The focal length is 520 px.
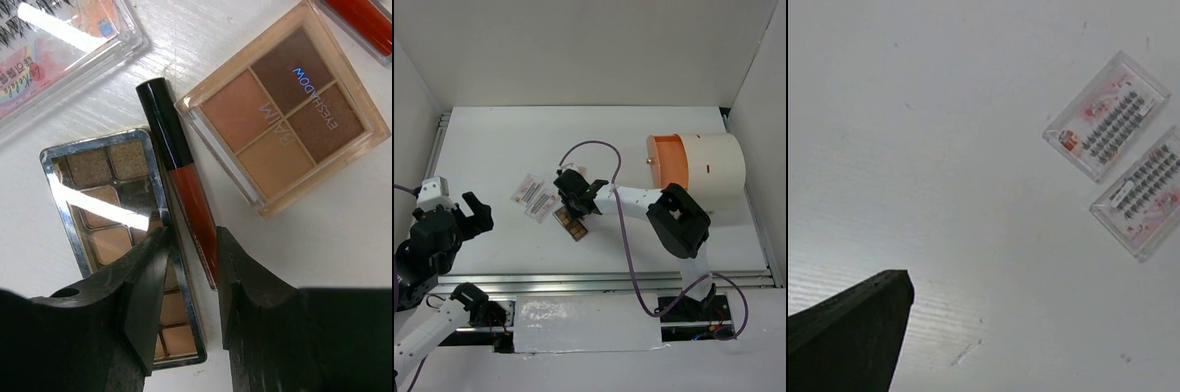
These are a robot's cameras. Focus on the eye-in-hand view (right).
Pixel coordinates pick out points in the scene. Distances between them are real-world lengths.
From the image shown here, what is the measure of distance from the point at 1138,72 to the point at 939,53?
18.0 centimetres

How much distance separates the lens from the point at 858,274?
1.302ft

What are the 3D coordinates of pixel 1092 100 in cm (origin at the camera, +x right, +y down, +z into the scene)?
(9.8, -8.6, 46.5)

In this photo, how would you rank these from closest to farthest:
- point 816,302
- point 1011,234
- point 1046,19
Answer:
point 816,302 → point 1011,234 → point 1046,19

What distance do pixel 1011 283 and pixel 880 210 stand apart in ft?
0.375

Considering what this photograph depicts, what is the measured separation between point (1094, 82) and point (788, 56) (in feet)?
0.830

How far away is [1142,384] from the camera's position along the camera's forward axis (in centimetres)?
38.9

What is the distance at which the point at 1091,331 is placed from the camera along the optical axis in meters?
0.399

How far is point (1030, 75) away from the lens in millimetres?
466

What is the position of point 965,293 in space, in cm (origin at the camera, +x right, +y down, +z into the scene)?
(-1.3, 7.4, 39.9)

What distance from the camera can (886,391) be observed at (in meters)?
0.137

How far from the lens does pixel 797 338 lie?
0.098 meters

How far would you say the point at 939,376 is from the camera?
0.379m

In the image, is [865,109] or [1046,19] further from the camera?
[1046,19]

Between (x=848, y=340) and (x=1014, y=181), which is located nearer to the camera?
(x=848, y=340)

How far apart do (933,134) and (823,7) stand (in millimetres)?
142

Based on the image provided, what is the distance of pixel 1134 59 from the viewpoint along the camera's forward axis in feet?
1.587

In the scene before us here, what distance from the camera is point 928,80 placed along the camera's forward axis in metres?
0.453

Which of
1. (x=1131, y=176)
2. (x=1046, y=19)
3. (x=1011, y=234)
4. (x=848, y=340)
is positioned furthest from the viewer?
(x=1046, y=19)

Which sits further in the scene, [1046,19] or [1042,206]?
[1046,19]

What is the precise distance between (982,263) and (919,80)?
16.3 centimetres

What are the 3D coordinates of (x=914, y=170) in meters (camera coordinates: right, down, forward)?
(-0.053, -0.019, 0.426)

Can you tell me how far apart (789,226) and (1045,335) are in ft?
0.670
